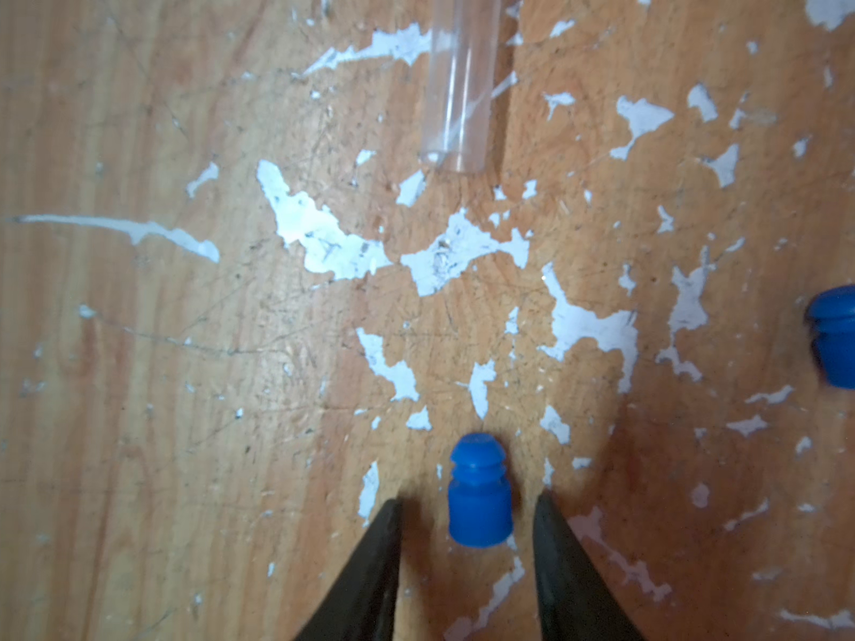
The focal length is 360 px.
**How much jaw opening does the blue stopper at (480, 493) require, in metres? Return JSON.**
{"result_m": 0.016}

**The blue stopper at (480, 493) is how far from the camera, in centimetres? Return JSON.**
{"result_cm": 8.5}

